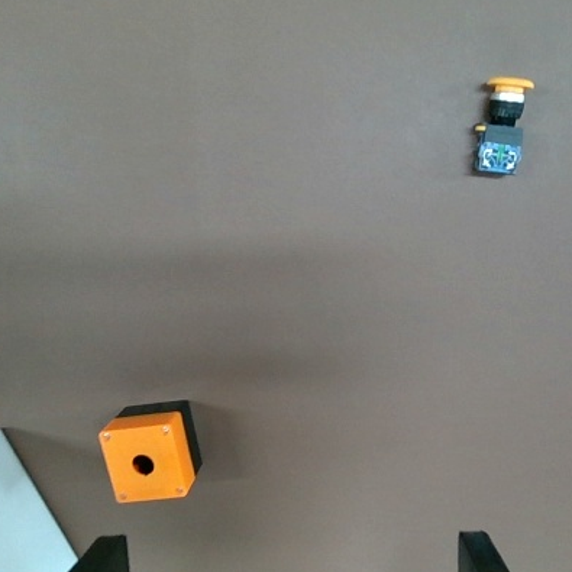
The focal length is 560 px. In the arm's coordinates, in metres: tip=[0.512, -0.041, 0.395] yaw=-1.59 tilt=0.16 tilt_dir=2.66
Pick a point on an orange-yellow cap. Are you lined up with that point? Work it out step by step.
Orange-yellow cap: at (510, 83)
Where the gripper would land: (343, 296)
Gap right in the picture: about 0.140 m
Gap up in the picture: about 0.186 m
Picture right, in the arm's axes = (cos(yaw), sin(yaw)) = (cos(-1.59), sin(-1.59)) = (-0.019, -1.000)
Picture up, in the arm's axes = (-sin(yaw), cos(yaw)) = (1.000, -0.019)
Move = gap right * picture right + gap up * picture up = 0.140 * (-0.019, -1.000) + 0.186 * (1.000, -0.019) = (0.183, -0.144) m
New position = tip + move = (0.512, -0.041) + (0.183, -0.144) = (0.695, -0.185) m
Distance to move = sqrt(0.183^2 + (-0.144)^2) = 0.233 m
Lined up (within 0.02 m)? 0.233 >= 0.02, so no
